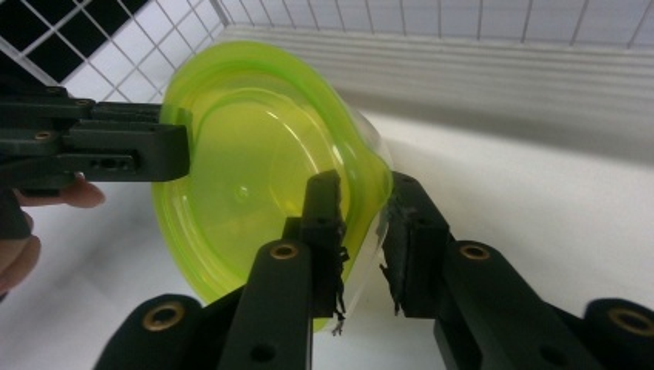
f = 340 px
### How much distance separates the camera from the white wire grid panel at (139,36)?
16.3 in.

